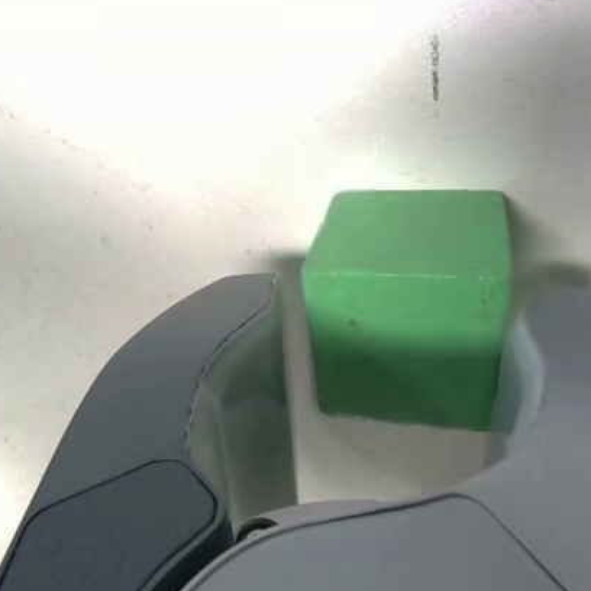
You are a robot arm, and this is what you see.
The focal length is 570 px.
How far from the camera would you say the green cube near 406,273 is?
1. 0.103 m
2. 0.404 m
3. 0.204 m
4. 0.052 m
1
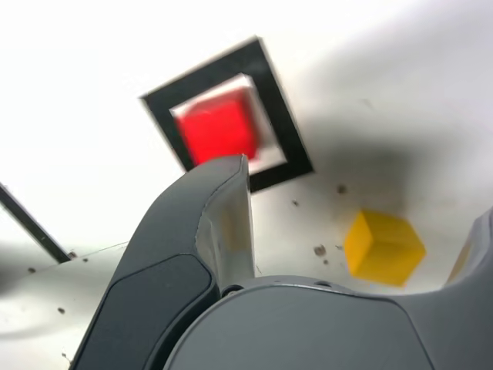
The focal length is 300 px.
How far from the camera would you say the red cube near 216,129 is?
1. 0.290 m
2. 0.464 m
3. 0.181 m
3
